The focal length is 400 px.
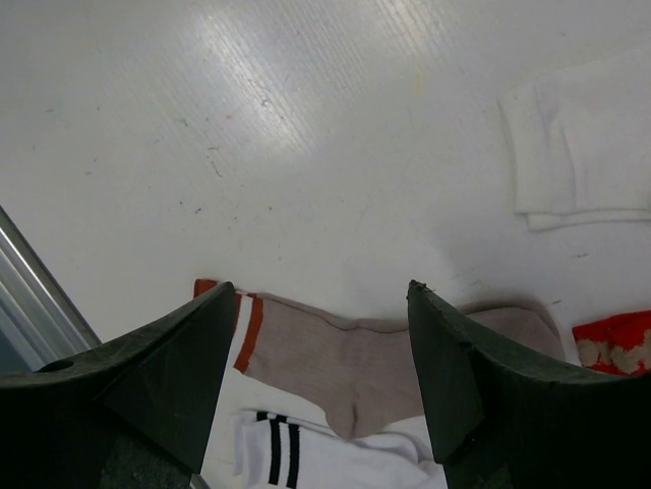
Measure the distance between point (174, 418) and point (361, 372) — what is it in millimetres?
233

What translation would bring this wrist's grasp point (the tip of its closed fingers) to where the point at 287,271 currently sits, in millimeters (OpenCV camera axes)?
(-31, 4, 166)

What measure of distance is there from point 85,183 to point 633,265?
1.376 ft

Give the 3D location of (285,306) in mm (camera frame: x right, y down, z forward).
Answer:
(-38, 51, 318)

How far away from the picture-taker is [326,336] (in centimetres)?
31.3

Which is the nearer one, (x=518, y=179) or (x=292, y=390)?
(x=518, y=179)

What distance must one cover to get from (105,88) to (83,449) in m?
0.328

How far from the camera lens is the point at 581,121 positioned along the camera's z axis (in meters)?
0.230

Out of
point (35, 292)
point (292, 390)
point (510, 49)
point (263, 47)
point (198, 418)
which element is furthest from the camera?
point (35, 292)

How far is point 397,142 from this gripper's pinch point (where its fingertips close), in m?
0.153

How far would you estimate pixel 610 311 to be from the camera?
0.259 m

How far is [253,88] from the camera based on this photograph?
0.283m

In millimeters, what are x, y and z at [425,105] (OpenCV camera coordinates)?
(59, -88, 256)

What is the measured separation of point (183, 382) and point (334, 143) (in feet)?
0.691

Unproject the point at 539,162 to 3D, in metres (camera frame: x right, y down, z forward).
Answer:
(0.125, -0.048, 0.241)

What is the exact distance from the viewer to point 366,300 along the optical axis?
304 mm

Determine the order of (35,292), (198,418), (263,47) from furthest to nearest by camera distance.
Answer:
(35,292) → (263,47) → (198,418)

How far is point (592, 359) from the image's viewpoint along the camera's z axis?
26.1 cm

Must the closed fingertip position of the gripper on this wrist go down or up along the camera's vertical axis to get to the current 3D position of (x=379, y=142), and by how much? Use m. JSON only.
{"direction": "up", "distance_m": 0.086}

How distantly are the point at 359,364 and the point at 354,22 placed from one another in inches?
9.45

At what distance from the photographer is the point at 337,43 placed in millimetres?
260

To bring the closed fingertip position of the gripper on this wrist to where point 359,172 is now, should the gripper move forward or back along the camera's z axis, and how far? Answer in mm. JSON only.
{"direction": "forward", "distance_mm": 130}

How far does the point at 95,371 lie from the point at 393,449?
30.5cm

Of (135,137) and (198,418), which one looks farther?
(135,137)

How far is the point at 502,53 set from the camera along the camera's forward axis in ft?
0.777

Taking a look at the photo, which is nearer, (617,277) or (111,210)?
(617,277)

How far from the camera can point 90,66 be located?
313 millimetres
